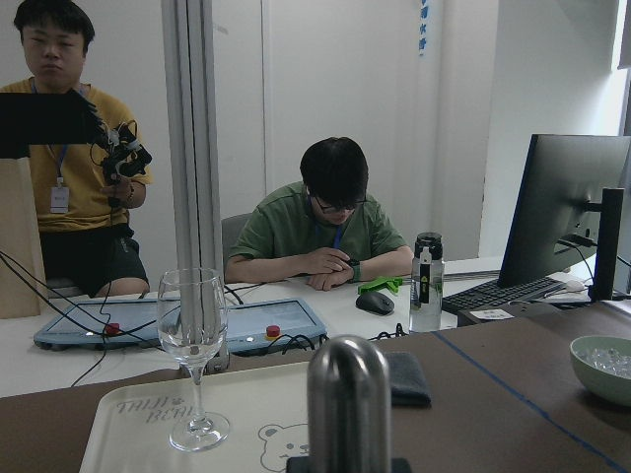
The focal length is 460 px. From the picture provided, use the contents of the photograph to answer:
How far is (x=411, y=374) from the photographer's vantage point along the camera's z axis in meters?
0.65

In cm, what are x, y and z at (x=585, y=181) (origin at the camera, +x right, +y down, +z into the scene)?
(61.5, -13.1, 104.6)

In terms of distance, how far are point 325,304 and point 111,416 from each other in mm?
731

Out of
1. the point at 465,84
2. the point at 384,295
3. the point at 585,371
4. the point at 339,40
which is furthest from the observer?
the point at 339,40

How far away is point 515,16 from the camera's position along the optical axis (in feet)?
7.20

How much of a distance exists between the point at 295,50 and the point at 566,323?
83.63 inches

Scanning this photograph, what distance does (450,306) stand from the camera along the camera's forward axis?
1186 mm

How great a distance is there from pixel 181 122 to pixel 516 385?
0.58 meters

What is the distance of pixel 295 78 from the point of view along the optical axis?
255.1 centimetres

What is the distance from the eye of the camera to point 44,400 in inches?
23.96

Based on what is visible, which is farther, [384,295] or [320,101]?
[320,101]

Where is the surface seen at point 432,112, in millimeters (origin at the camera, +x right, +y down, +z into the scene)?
(650, -708, 2567)

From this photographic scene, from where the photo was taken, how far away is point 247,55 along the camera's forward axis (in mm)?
2450

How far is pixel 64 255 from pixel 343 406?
1.64m

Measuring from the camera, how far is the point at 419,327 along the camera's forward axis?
1.02 meters

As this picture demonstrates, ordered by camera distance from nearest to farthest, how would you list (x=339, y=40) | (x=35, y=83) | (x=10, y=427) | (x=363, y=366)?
(x=363, y=366) → (x=10, y=427) → (x=35, y=83) → (x=339, y=40)

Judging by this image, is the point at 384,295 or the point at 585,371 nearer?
the point at 585,371

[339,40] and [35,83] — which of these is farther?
[339,40]

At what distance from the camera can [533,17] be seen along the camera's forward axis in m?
2.24

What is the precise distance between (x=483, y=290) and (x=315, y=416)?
1.28 metres

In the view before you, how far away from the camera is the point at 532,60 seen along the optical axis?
228.8 cm

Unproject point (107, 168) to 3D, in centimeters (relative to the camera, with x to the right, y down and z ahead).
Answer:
(-57.8, -19.8, 127.4)

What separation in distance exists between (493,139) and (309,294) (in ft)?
4.84
